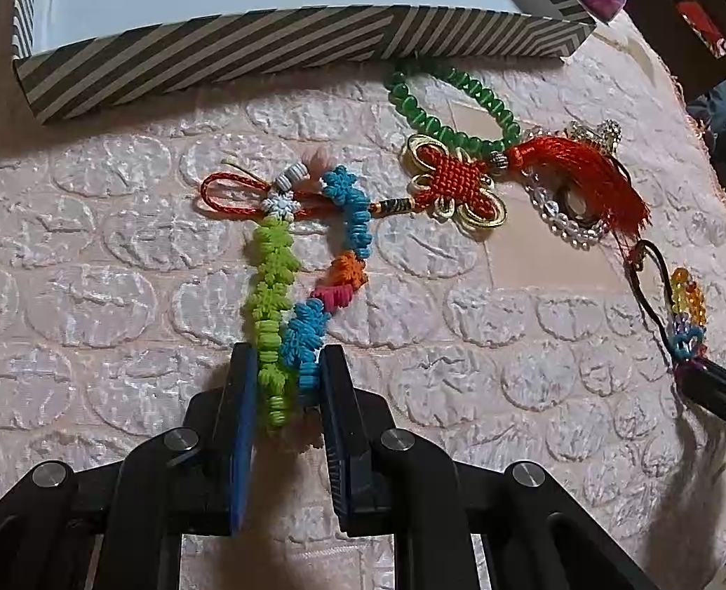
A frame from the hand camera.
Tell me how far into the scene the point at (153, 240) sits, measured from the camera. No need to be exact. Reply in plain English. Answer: 5in from the camera.
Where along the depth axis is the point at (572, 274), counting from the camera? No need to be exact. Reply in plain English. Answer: Roughly 7in.
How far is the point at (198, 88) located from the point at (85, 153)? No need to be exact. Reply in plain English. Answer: Looks like 2in.
